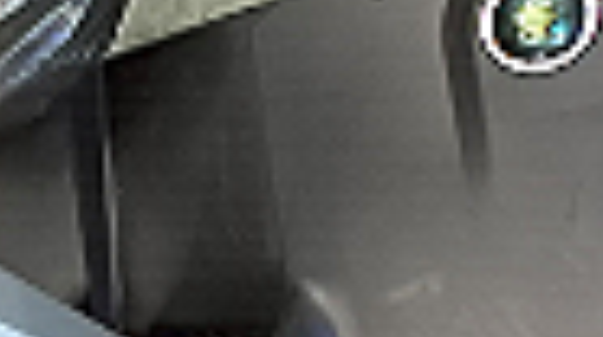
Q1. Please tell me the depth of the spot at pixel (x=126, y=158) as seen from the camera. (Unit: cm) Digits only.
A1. 49.9

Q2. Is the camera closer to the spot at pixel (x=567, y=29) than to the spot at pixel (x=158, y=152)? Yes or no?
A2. Yes.

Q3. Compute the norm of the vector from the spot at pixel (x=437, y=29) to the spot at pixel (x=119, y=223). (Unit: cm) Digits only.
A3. 31.4

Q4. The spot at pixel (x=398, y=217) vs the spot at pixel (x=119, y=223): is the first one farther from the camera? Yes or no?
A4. No.

